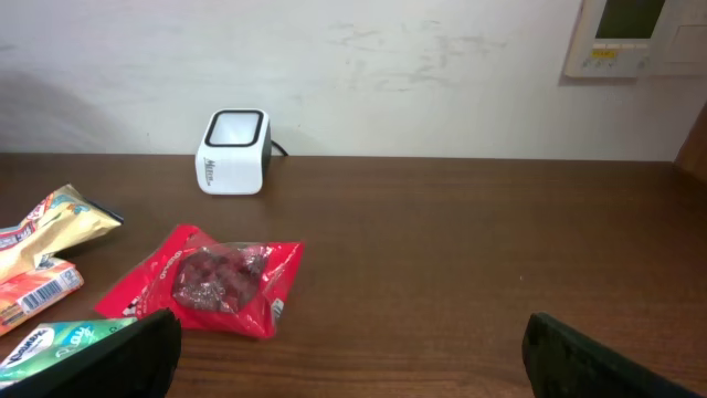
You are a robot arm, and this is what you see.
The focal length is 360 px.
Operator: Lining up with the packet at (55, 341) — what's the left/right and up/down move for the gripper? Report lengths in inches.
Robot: left 8.4 in, down 5.1 in
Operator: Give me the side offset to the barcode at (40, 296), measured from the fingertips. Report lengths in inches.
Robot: left 10.6 in
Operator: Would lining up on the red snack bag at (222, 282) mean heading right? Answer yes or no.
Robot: no
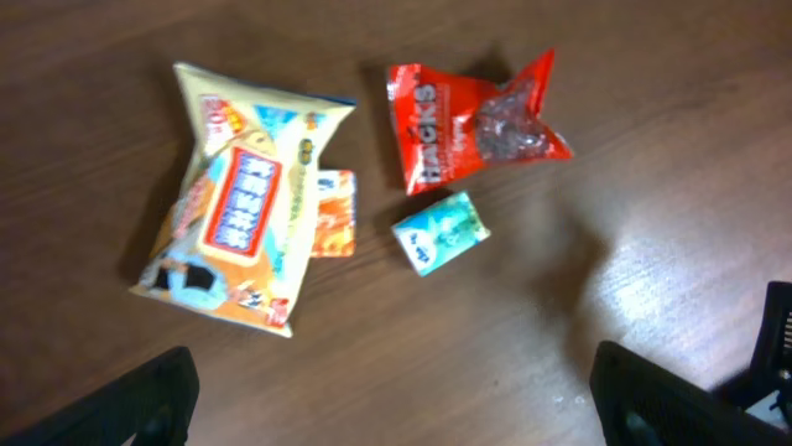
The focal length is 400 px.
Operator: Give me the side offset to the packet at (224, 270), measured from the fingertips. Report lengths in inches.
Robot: left 5.4 in
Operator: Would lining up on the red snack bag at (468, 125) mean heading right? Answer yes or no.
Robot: yes
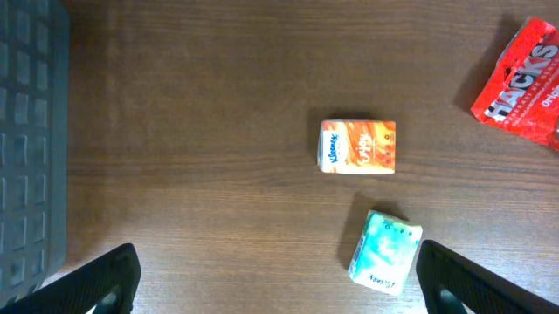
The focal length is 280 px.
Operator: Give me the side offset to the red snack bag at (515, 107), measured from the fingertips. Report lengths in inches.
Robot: right 9.6 in
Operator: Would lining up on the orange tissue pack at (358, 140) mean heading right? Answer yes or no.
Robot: yes
